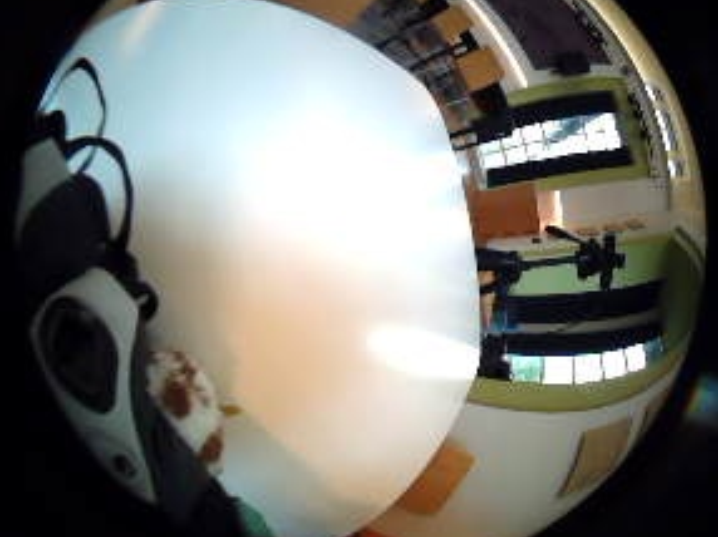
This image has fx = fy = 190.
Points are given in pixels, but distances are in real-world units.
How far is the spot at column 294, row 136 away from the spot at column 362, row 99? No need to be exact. Approximately 8 centimeters.
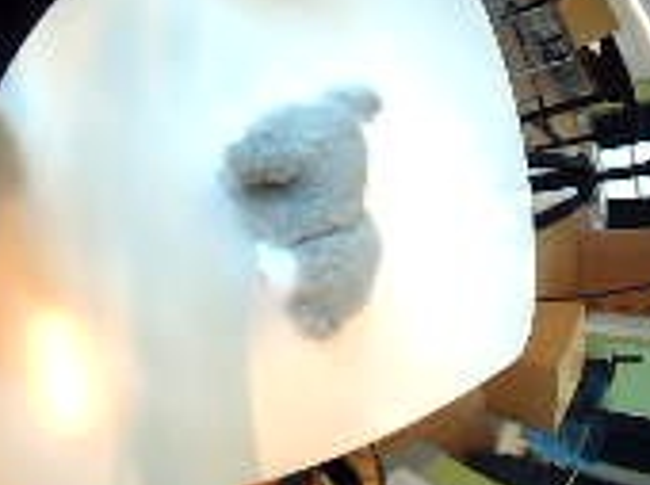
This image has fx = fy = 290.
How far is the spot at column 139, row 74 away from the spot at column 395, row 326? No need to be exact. Approximately 28 centimeters.
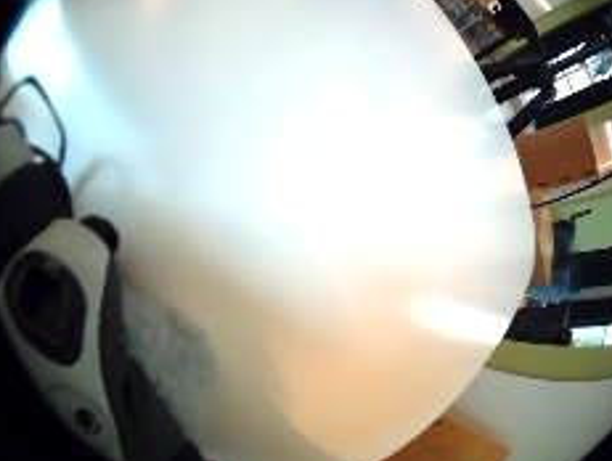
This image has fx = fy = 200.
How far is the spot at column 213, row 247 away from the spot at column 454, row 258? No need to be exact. Approximately 13 centimeters.
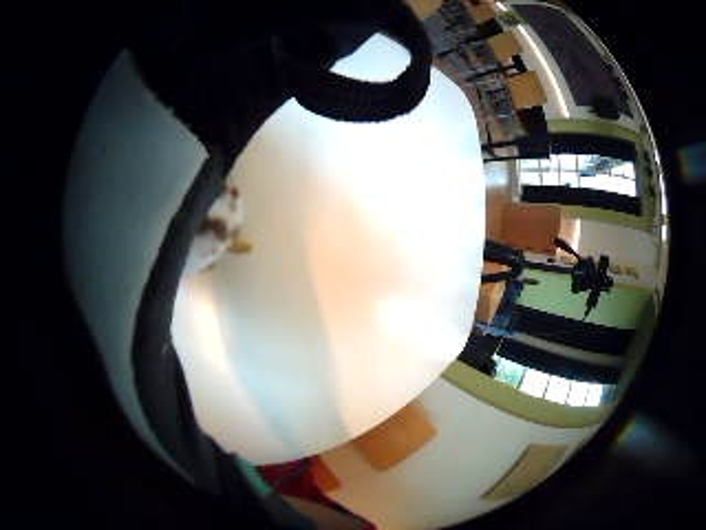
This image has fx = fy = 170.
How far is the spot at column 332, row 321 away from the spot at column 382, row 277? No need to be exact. Approximately 7 centimeters.
